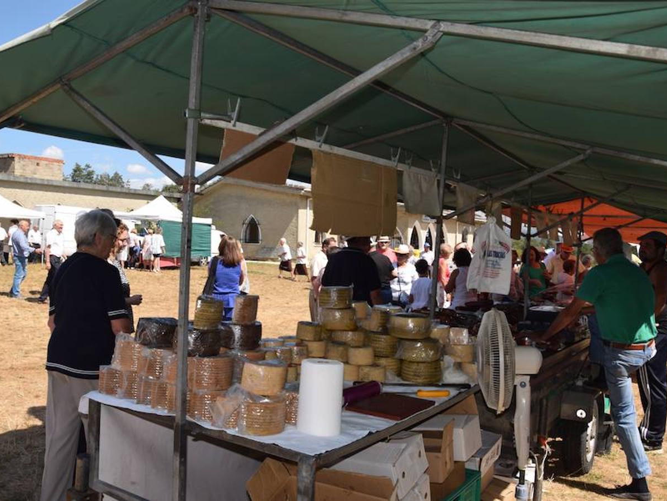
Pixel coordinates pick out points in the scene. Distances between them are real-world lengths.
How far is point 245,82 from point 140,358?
198cm

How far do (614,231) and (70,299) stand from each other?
4.20m

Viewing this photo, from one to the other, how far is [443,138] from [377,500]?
331 cm

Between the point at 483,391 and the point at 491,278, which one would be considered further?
the point at 491,278

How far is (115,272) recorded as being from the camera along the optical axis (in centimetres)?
347

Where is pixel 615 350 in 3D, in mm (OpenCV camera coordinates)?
(2262, 806, 4850)

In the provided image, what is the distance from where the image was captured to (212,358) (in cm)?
288

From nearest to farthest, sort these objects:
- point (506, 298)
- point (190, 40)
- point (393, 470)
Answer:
point (393, 470) < point (190, 40) < point (506, 298)

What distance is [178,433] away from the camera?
2.78 meters

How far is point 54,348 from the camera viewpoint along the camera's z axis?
134 inches

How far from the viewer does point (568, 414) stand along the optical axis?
512 centimetres

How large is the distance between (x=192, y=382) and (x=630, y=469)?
385 cm

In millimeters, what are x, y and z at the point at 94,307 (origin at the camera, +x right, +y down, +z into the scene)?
(-1367, 326, 3382)

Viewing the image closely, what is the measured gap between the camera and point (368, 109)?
468 cm

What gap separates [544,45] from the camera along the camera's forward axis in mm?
2268

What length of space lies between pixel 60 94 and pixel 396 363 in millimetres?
2794

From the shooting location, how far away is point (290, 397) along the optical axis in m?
2.74

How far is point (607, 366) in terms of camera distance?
4.92 metres

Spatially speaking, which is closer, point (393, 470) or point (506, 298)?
point (393, 470)

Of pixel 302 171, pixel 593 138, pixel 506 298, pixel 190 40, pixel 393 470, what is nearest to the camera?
pixel 393 470

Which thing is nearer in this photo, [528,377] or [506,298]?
[528,377]

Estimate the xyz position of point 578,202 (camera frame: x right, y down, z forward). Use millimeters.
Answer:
(4704, -912, 11556)

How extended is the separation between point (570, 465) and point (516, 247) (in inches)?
1110
